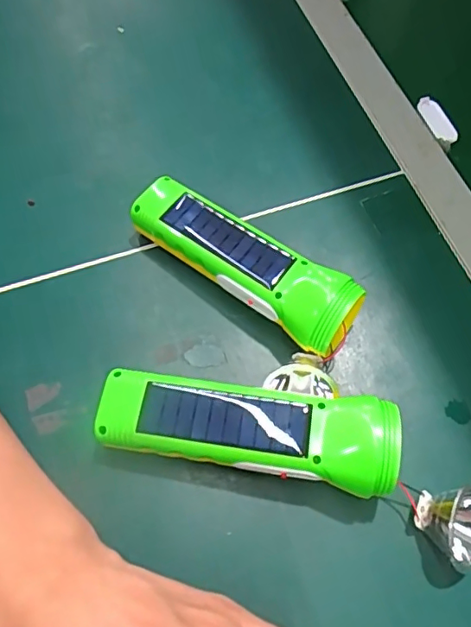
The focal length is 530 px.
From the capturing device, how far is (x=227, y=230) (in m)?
0.343

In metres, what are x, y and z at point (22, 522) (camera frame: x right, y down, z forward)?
(-0.102, 0.099, 0.267)

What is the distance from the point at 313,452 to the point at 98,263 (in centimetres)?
19.6

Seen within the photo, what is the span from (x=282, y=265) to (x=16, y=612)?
21.9 cm

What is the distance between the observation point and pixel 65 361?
1.127ft

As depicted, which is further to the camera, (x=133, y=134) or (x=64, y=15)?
(x=64, y=15)

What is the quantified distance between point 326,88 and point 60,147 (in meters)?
0.234

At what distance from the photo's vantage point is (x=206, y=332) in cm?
35.1

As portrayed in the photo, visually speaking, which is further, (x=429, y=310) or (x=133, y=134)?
(x=133, y=134)

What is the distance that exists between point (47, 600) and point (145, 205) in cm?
22.6

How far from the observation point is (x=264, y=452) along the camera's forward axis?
285 mm

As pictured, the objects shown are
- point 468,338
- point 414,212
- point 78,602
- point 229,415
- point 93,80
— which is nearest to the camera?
point 78,602

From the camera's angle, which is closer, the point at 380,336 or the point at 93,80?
the point at 380,336

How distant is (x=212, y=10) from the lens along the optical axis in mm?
462

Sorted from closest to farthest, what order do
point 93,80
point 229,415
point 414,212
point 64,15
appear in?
1. point 229,415
2. point 414,212
3. point 93,80
4. point 64,15

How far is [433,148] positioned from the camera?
1.362ft

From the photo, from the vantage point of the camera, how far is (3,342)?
13.66 inches

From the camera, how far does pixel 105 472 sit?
0.317 metres

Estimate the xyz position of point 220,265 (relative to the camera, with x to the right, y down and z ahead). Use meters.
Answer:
(-0.009, -0.031, 0.334)

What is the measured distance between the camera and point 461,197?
389mm

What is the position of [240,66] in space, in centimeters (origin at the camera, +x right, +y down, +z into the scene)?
(0.5, -21.4, 44.0)

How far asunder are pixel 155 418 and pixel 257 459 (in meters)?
0.059

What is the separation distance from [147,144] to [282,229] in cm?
13.4
